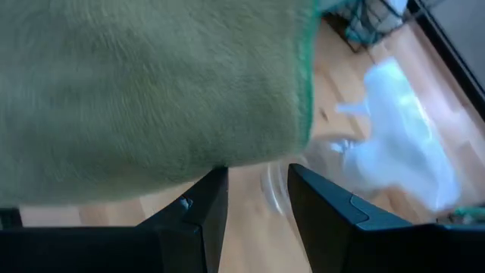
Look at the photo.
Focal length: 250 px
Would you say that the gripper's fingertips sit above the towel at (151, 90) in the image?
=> no
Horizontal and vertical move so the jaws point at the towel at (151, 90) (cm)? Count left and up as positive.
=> [+4.9, +3.7]
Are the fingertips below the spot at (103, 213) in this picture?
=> no
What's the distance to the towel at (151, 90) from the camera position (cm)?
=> 10.4
